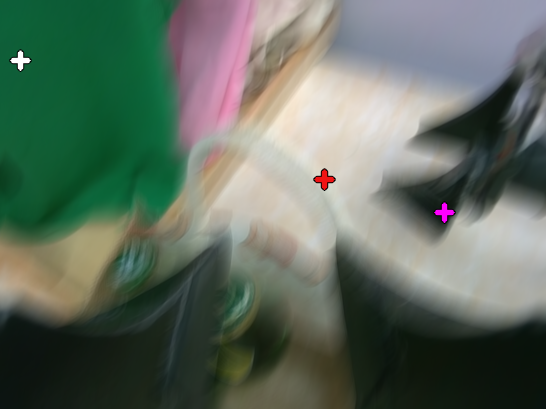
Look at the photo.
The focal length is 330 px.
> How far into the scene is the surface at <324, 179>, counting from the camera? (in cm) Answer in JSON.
{"result_cm": 43.3}
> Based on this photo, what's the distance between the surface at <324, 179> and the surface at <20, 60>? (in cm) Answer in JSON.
{"result_cm": 32.2}
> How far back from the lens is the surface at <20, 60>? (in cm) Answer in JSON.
{"result_cm": 23.1}
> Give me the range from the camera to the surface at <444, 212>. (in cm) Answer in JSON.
{"result_cm": 29.4}
